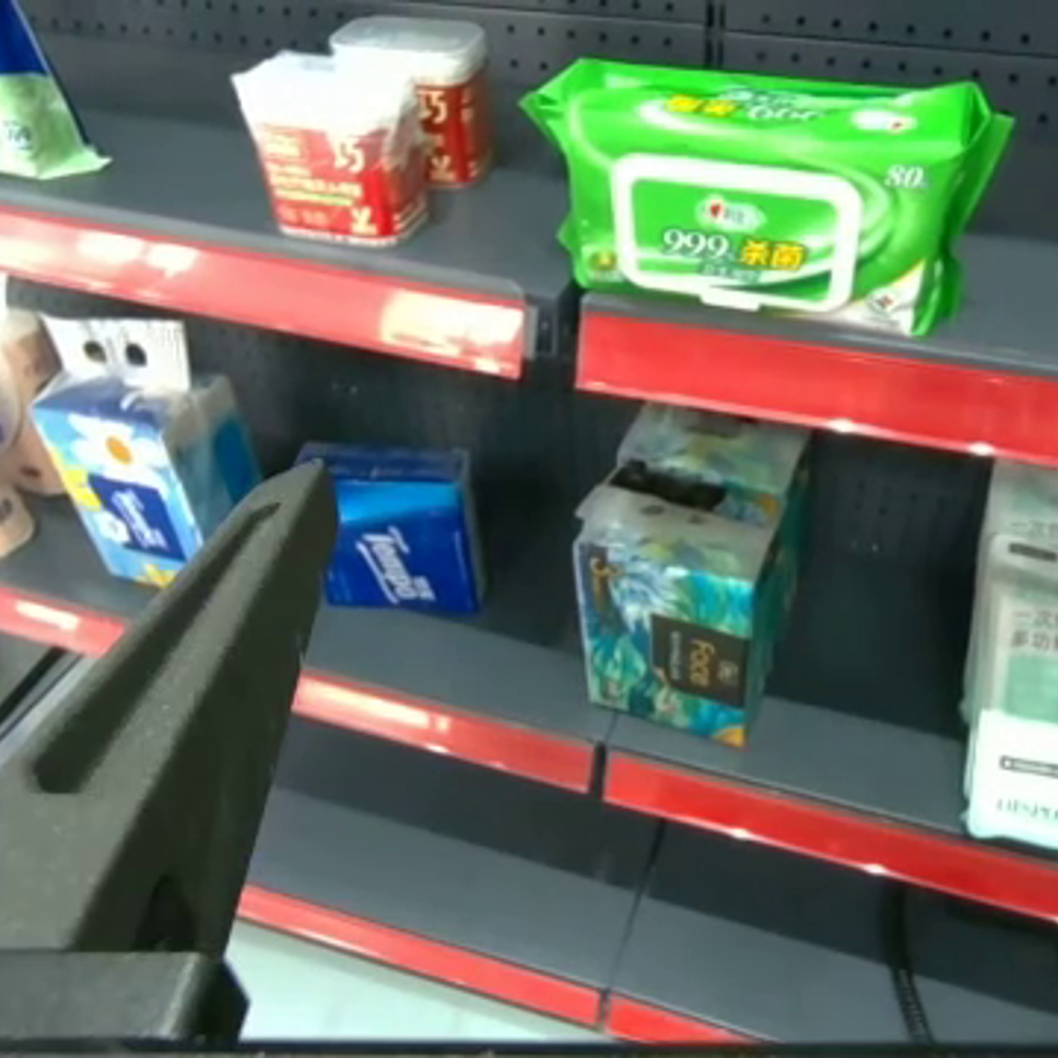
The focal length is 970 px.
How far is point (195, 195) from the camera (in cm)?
55.6
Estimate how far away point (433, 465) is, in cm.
77.0
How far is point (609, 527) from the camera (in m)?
0.643
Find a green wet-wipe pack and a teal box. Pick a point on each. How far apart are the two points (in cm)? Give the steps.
Green wet-wipe pack: at (774, 192), depth ~ 42.1 cm
Teal box: at (148, 445), depth ~ 72.6 cm
Gap in the image plane ~ 43.5 cm
Depth gap = 72.6 - 42.1 = 30.5 cm
Straight-line distance = sqrt(gap in the image plane**2 + depth gap**2) = sqrt(43.5**2 + 30.5**2) = 53.1 cm
